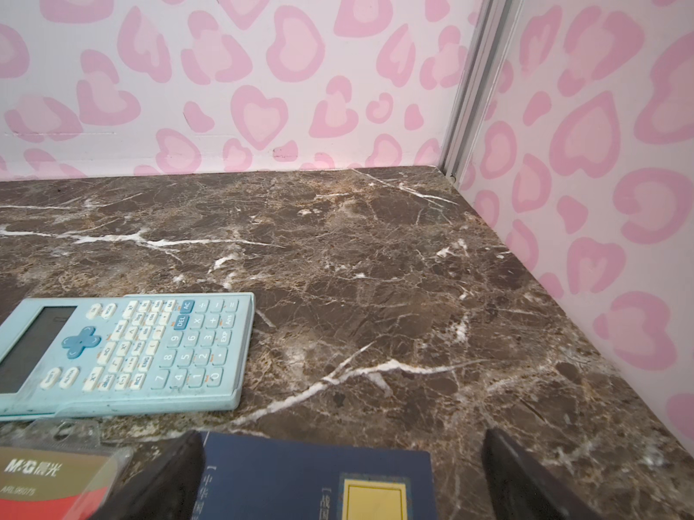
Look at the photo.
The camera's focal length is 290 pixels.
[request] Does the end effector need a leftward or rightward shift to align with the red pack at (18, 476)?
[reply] left
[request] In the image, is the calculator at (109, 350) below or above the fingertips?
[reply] Above
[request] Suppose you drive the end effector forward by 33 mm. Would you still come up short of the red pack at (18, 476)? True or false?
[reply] False
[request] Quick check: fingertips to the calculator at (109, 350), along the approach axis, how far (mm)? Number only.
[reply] 81
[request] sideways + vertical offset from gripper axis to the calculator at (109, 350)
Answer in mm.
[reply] 152 left / 45 down
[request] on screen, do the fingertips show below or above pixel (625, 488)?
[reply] Above
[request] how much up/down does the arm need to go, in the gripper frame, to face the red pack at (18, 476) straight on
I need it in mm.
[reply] 70 down
